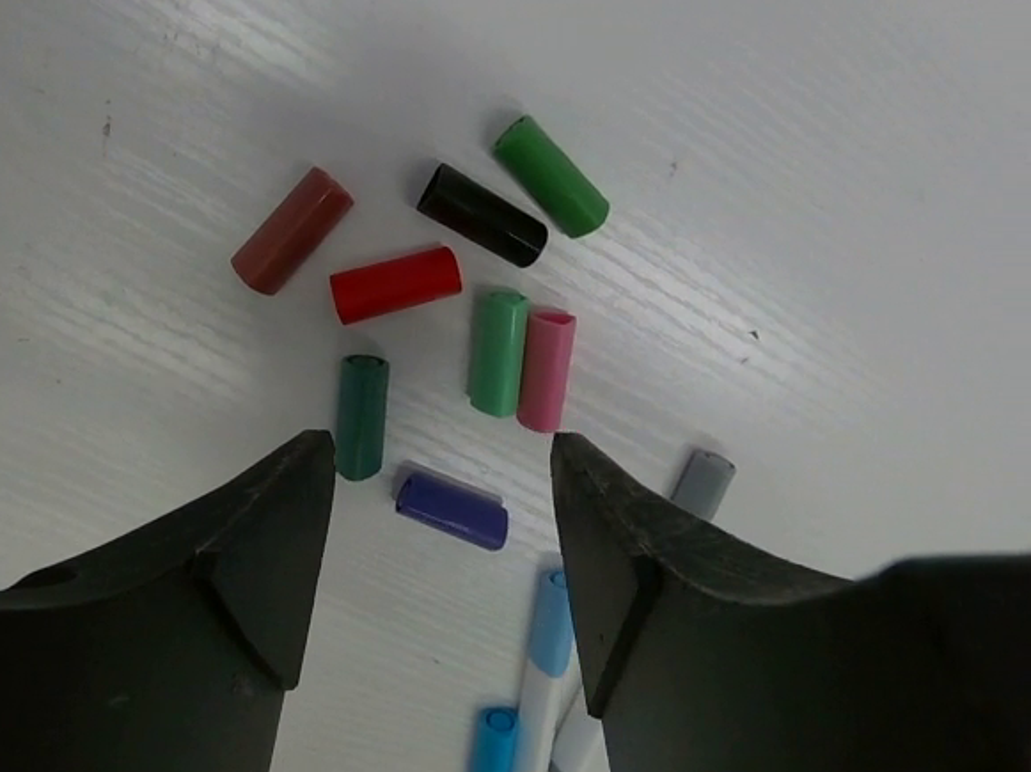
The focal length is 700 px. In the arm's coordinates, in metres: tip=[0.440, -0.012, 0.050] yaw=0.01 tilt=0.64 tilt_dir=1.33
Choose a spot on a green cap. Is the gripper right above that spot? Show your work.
Green cap: at (501, 315)
Spot straight below the gripper: (422, 396)
Error right in the image ≈ 0.019 m
Error up in the image ≈ 0.022 m
Image right, in the arm's axes = (cos(yaw), sin(yaw)) = (cos(0.01), sin(0.01)) = (1.000, 0.010)
Image up, in the arm's axes = (-sin(yaw), cos(yaw)) = (-0.010, 1.000)
Move = error right * image right + error up * image up = 0.019 * (1.000, 0.010) + 0.022 * (-0.010, 1.000) = (0.019, 0.022) m
Target = tip + move = (0.440, -0.012) + (0.019, 0.022) = (0.459, 0.010) m
Distance to move = sqrt(0.019^2 + 0.022^2) = 0.029 m
Lined up (within 0.02 m)? 0.029 >= 0.02, so no
